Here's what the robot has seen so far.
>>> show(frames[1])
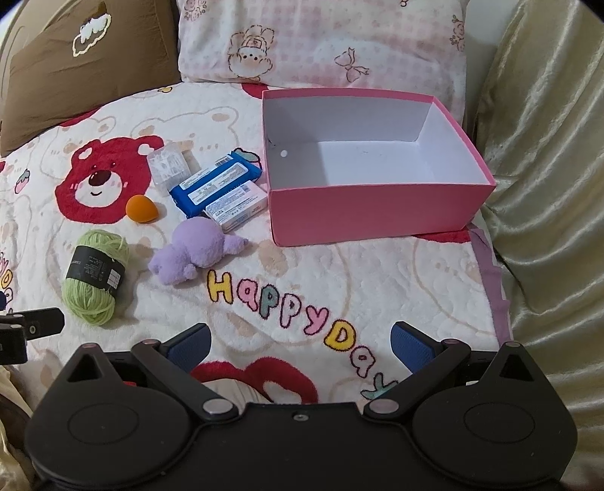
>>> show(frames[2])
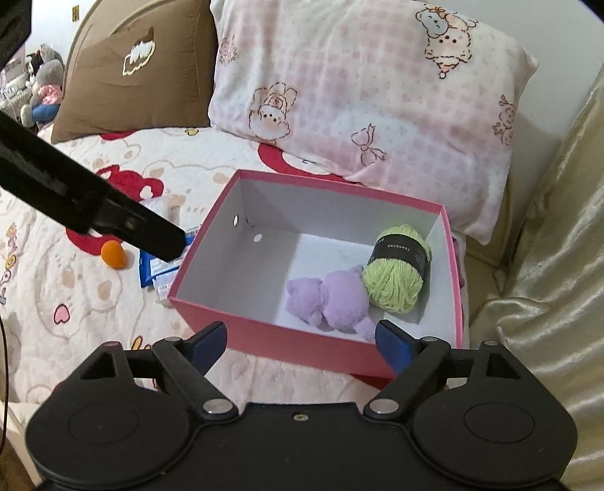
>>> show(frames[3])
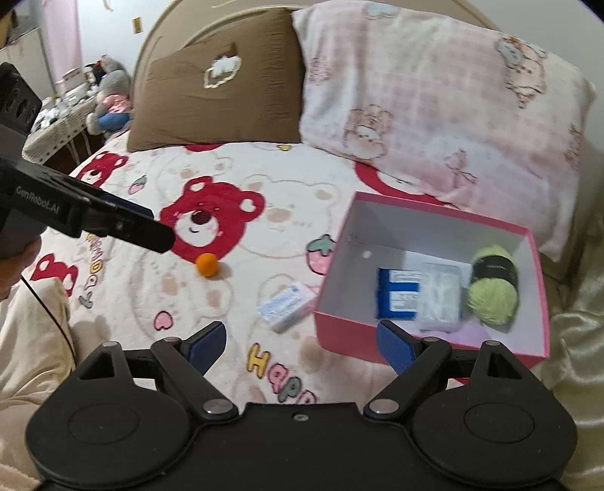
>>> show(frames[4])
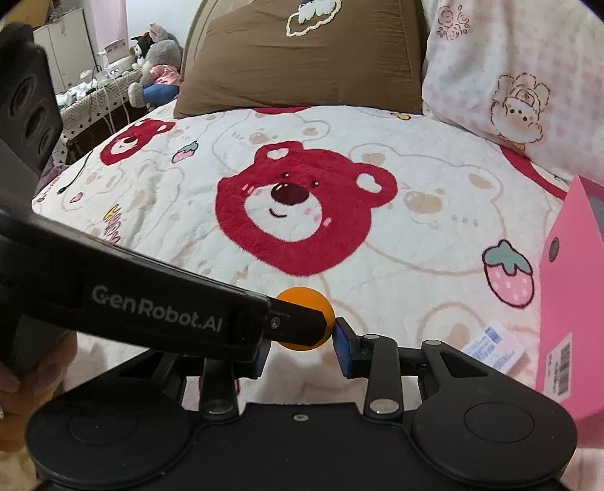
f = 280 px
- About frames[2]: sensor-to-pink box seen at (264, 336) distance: 26cm.
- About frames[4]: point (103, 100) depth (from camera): 87cm.
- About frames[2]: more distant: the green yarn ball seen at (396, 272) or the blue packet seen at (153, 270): The blue packet.
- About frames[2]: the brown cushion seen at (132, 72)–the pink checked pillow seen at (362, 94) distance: 58cm.
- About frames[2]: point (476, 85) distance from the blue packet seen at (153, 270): 57cm.
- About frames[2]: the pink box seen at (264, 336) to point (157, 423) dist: 21cm.
